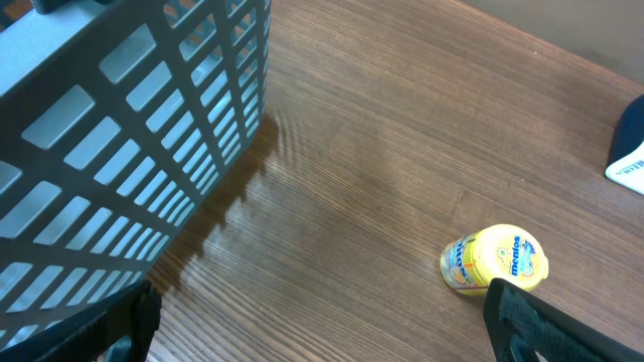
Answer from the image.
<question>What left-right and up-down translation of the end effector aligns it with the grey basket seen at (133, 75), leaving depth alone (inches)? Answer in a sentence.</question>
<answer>Centering the claw on the grey basket means moving it 3.2 in left and 2.0 in up.</answer>
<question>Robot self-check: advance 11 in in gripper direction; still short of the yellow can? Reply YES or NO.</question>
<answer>NO</answer>
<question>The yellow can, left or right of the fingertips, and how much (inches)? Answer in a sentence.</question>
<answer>Lining my fingers up with the yellow can takes a sideways move of 5.6 in right.</answer>
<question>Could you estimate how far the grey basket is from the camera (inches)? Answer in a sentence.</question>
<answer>The estimated depth of the grey basket from the camera is 5.6 in.</answer>
